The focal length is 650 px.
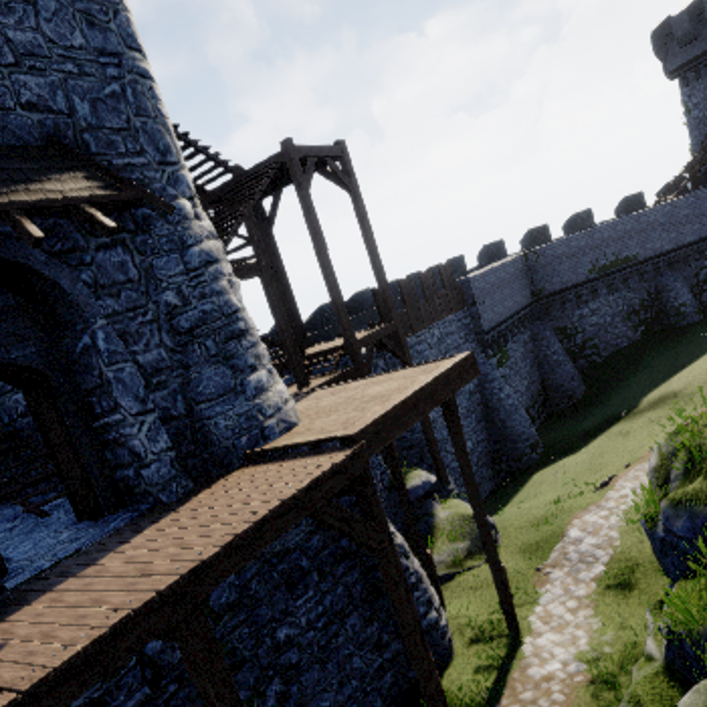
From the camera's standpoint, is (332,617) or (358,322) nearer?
(332,617)

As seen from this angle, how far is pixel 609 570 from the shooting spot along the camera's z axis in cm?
1470

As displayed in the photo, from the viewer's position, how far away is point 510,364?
33.7 metres

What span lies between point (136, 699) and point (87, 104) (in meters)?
9.12

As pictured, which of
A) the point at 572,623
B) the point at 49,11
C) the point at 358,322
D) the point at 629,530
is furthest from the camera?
the point at 358,322

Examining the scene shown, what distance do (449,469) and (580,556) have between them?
10323mm

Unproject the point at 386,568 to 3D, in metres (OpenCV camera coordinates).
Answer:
(0.51, 3.44, 9.89)

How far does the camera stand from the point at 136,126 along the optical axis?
1151 cm

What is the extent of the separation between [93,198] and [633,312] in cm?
3573

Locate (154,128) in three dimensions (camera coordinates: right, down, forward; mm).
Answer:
(-3534, -3838, 11853)

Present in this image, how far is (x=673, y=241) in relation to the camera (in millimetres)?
39188

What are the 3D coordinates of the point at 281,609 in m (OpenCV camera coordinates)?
(-1.25, 4.46, 10.61)

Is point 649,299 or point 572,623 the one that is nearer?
point 572,623

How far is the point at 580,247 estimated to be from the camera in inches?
1492

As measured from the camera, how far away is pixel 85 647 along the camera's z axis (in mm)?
5364

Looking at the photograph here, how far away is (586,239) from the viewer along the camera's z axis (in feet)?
125

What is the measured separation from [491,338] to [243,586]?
23547mm

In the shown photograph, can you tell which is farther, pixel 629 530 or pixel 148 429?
pixel 629 530

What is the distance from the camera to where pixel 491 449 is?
29.6 m

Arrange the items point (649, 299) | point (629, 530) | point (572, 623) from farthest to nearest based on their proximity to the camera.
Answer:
point (649, 299) → point (629, 530) → point (572, 623)

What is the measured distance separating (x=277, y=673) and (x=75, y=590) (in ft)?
15.0

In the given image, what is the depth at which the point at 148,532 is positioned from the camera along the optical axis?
8.52 metres

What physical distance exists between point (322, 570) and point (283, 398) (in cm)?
333
